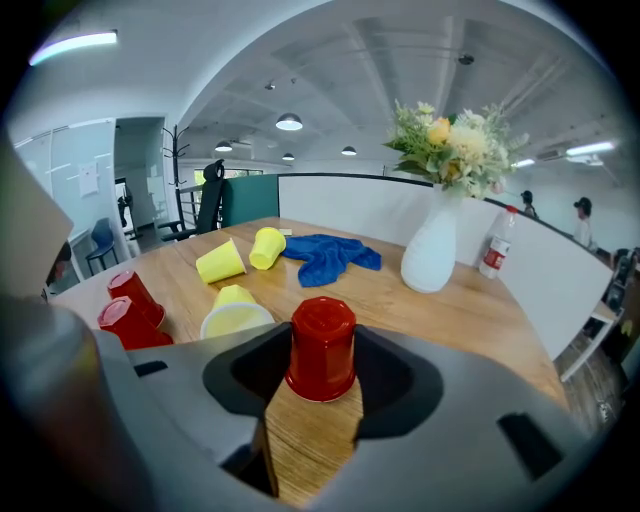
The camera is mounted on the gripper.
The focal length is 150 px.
The camera is separated from the upside-down red plastic cup at column 321, row 344 by 89 mm.
Straight-line distance, the surface at column 411, row 306 to the surface at column 391, row 290: 49 mm.
Of the surface at column 391, row 290 and the surface at column 342, row 167, the camera is closer to the surface at column 391, row 290.
Looking through the camera, the surface at column 380, row 332 is about 83 mm away.
The image puts the surface at column 411, row 306 at a depth of 230 mm.
For the surface at column 293, row 379 versus the surface at column 309, row 211, closer to the camera is the surface at column 293, row 379.
